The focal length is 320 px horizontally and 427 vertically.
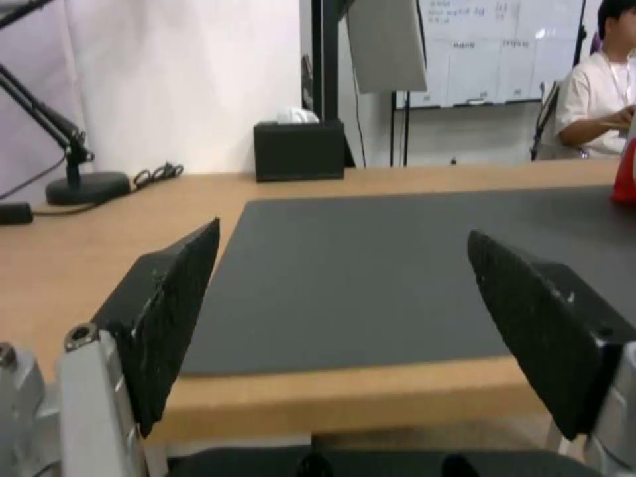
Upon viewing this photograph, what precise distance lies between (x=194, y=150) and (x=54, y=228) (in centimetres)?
36.8

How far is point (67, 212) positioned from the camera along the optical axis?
1.934ft

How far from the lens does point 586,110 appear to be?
5.899ft

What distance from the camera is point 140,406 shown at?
8.1cm

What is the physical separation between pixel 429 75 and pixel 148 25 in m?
2.491

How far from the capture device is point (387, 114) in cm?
295.7

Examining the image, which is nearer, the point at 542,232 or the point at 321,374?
the point at 321,374

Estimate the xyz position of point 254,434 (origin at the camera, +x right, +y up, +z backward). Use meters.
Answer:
(-0.050, -0.116, -0.254)

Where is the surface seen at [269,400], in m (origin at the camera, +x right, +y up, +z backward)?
(-0.036, -0.091, -0.243)

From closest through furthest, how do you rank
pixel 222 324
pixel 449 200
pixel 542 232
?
pixel 222 324
pixel 542 232
pixel 449 200

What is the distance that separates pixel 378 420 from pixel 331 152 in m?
0.543

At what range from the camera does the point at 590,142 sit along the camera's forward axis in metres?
1.731

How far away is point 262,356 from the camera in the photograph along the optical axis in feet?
0.844

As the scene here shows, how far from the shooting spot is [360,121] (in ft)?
9.735

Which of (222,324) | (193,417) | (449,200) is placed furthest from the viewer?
(449,200)

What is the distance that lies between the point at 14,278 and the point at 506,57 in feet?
10.907

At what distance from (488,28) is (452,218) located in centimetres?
283.0

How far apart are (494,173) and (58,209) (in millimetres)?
924

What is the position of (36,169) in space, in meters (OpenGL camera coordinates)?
(-0.662, 0.124, -0.751)

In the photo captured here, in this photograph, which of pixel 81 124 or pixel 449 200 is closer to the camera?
pixel 449 200

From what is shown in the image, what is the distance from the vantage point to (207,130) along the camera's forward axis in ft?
2.698

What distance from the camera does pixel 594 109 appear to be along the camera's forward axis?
1.794 m

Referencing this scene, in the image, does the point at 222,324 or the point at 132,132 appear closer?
the point at 222,324
